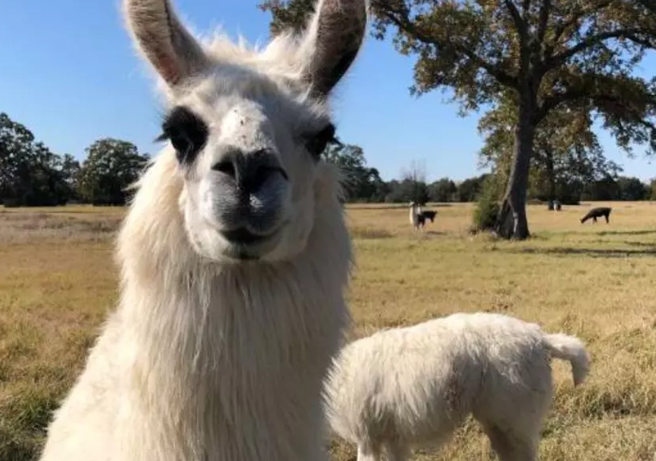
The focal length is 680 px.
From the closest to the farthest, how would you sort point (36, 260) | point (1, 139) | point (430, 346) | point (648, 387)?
point (430, 346), point (648, 387), point (36, 260), point (1, 139)

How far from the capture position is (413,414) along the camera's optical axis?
14.4ft

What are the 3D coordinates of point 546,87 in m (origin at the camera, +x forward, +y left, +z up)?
(25.11, -8.07, 5.29)

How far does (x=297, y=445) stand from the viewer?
2024mm

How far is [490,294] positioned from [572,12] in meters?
15.3

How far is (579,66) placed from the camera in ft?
79.5

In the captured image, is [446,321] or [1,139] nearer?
[446,321]

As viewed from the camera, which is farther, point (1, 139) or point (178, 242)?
point (1, 139)

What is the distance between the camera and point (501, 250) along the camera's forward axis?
19.7m

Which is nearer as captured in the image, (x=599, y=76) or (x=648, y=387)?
(x=648, y=387)

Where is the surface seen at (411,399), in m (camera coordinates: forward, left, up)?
(4.43, -0.54, -1.10)

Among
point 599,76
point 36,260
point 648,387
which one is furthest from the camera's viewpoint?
point 599,76

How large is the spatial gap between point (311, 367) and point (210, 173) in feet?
2.19

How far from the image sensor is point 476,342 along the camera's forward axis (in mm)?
4491

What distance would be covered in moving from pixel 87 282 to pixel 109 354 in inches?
410

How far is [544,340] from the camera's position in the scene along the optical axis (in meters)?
4.63

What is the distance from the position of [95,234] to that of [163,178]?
915 inches

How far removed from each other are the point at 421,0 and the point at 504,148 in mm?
10405

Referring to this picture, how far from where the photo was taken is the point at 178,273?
1.92 metres

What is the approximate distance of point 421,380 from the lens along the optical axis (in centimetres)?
444

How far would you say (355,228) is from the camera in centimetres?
2931

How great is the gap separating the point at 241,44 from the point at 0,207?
56.9m

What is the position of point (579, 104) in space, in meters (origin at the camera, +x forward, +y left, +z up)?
(24.29, -8.96, 4.48)
